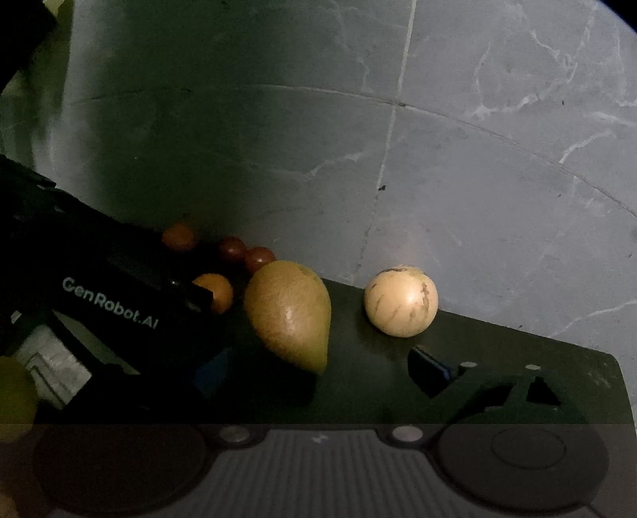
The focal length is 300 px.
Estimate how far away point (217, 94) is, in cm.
15.9
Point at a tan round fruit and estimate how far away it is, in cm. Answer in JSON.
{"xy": [401, 297], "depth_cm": 17.5}
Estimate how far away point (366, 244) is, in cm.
20.7
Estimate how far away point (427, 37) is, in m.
0.113
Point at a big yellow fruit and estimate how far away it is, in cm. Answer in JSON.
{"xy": [286, 303], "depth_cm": 15.2}
